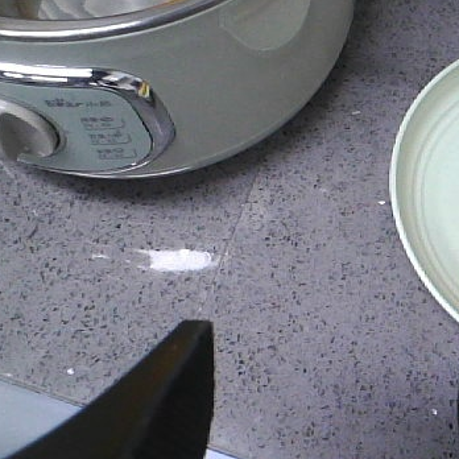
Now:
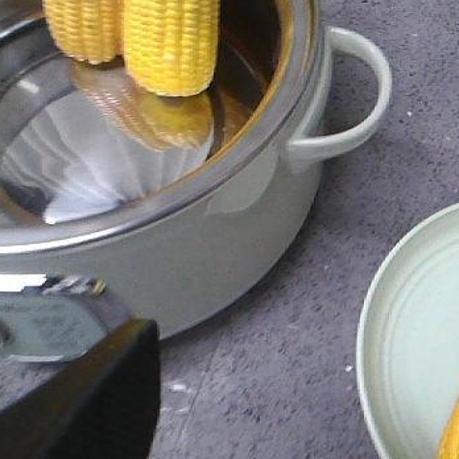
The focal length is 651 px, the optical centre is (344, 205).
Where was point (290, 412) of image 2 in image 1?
[326, 239]
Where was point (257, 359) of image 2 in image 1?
[294, 193]
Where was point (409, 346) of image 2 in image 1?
[440, 180]
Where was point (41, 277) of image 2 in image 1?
[87, 71]
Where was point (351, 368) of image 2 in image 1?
[384, 201]
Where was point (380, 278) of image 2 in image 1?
[413, 114]
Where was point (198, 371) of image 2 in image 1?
[237, 202]
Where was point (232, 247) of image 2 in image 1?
[270, 63]
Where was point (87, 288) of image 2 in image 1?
[133, 87]
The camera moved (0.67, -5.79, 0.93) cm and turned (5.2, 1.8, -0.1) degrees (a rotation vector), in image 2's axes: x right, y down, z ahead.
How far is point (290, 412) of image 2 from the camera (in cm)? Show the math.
In image 1: (326, 239)
Lens distortion: small
Corrected for the turn = (326, 239) rotated by (-5.2, -1.8, 0.1) degrees = (305, 299)
Disparity in y = 299 - 412 = -113 px
Pixels from centre = 299 - 205 = 94 px
Depth = (focal length * move down - pixels from centre * move ahead) / disparity = (651 * (-5.79) - 94 * 0.93) / (-113) = (-3769.29 - 87.42) / (-113) = -3856.71 / (-113) = 34.1 cm
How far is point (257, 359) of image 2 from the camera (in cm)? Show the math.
In image 1: (294, 193)
Lens distortion: small
Corrected for the turn = (294, 193) rotated by (-5.2, -1.8, 0.1) degrees = (273, 252)
Disparity in y = 252 - 359 = -107 px
Pixels from centre = 252 - 205 = 47 px
Depth = (focal length * move down - pixels from centre * move ahead) / disparity = (651 * (-5.79) - 47 * 0.93) / (-107) = (-3769.29 - 43.71) / (-107) = -3813 / (-107) = 35.6 cm
